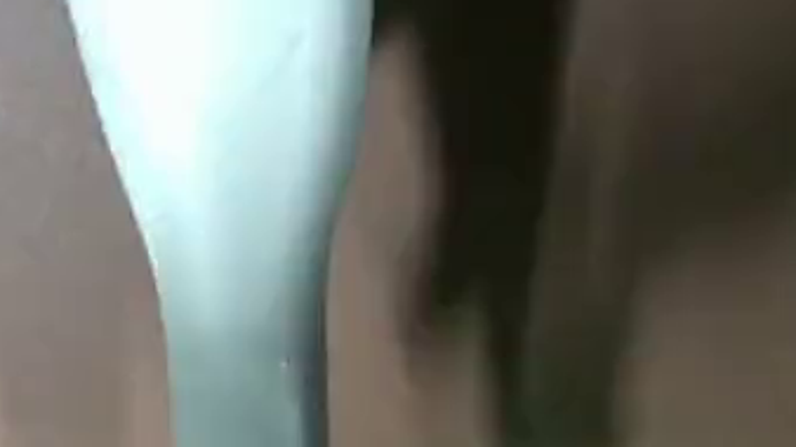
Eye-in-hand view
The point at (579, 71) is 0.0 cm above the table.
